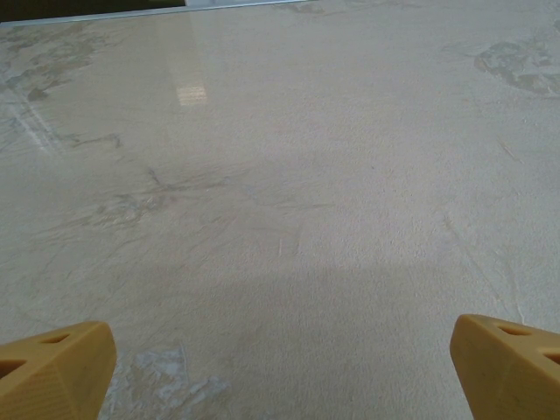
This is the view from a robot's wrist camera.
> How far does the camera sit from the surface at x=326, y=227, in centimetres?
18.7 cm, roughly.
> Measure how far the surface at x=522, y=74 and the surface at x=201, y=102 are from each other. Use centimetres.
It's about 25.1 cm.
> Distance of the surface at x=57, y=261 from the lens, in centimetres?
The camera is 18.2 cm from the surface at x=57, y=261.
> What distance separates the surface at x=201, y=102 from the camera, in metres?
0.259 m.
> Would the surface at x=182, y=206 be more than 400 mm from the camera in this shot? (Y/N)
N
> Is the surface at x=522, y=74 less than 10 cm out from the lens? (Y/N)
N
